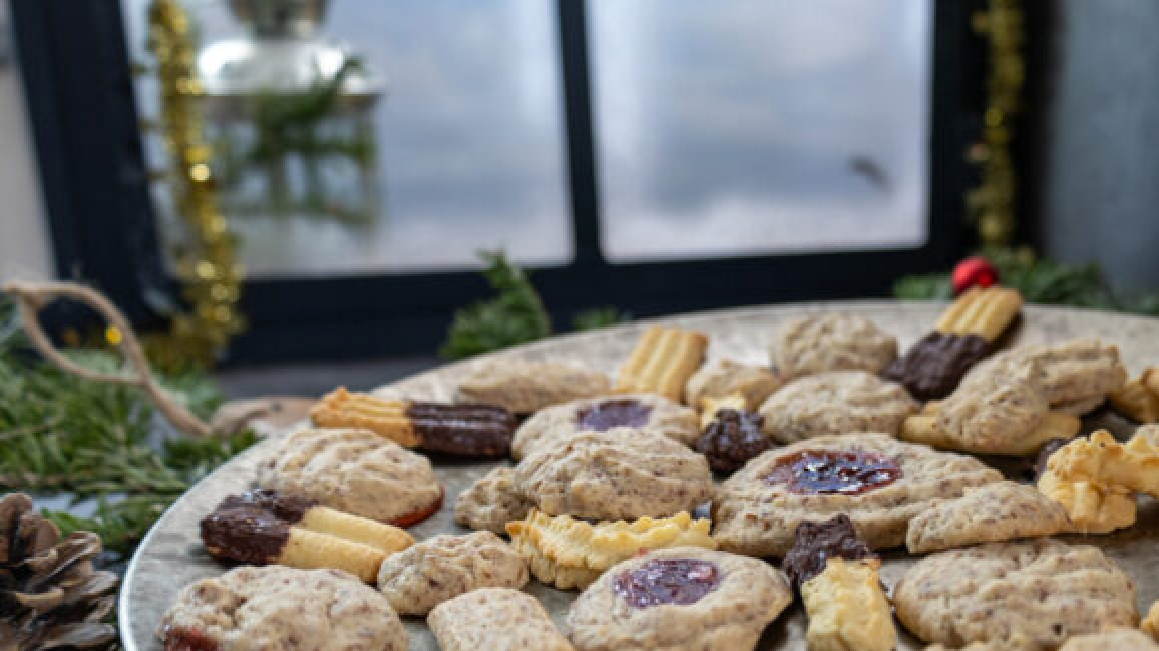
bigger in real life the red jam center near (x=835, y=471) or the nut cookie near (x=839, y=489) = nut cookie
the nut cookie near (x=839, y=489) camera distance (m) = 0.457
